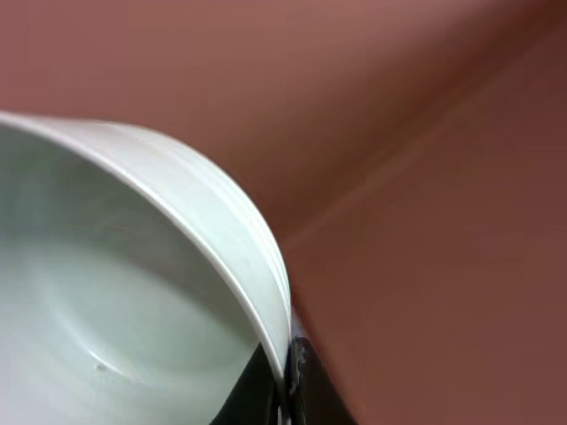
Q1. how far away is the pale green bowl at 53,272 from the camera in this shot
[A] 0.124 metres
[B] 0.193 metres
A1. A

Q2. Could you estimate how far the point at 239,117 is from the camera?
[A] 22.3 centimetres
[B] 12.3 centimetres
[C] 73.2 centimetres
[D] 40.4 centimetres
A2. D

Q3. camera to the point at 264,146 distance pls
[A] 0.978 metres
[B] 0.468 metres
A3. B

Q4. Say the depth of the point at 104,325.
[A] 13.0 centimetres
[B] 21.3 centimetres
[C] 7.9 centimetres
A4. A

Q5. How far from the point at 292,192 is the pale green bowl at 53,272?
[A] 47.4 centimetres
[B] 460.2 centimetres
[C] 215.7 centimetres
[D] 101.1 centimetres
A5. A

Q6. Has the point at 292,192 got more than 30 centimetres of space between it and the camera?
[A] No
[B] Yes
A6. B

